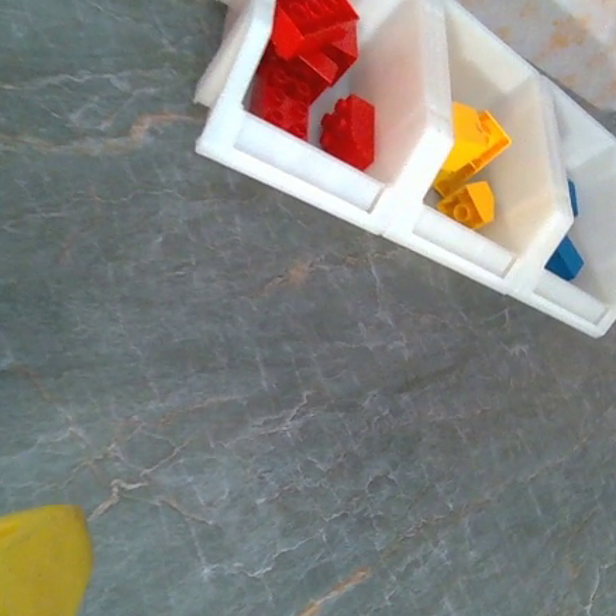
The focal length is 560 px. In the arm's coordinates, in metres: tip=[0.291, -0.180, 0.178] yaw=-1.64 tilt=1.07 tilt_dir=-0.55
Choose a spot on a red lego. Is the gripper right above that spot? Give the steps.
Red lego: at (348, 127)
Going straight down, the gripper lands at: (83, 562)
Error right in the image ≈ 0.099 m
Error up in the image ≈ 0.251 m
Image right, in the arm's axes = (cos(yaw), sin(yaw)) = (cos(-1.64), sin(-1.64)) = (-0.069, -0.998)
Image up, in the arm's axes = (-sin(yaw), cos(yaw)) = (0.998, -0.069)
Move = error right × image right + error up × image up = 0.099 × (-0.069, -0.998) + 0.251 × (0.998, -0.069) = (0.244, -0.116) m
Target = tip + move = (0.291, -0.180) + (0.244, -0.116) = (0.535, -0.296) m
Length of the move = √(0.244² + (-0.116)²) = 0.270 m
Lined up (within 0.02 m)? 0.270 ≥ 0.02, so no
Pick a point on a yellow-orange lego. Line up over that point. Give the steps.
Yellow-orange lego: at (471, 205)
Going straight down, the gripper lands at: (83, 562)
Error right in the image ≈ 0.213 m
Error up in the image ≈ 0.245 m
Image right, in the arm's axes = (cos(yaw), sin(yaw)) = (cos(-1.64), sin(-1.64)) = (-0.069, -0.998)
Image up, in the arm's axes = (-sin(yaw), cos(yaw)) = (0.998, -0.069)
Move = error right × image right + error up × image up = 0.213 × (-0.069, -0.998) + 0.245 × (0.998, -0.069) = (0.230, -0.229) m
Target = tip + move = (0.291, -0.180) + (0.230, -0.229) = (0.521, -0.409) m
Length of the move = √(0.230² + (-0.229)²) = 0.325 m
Already lined up (within 0.02 m)? 0.325 ≥ 0.02, so no
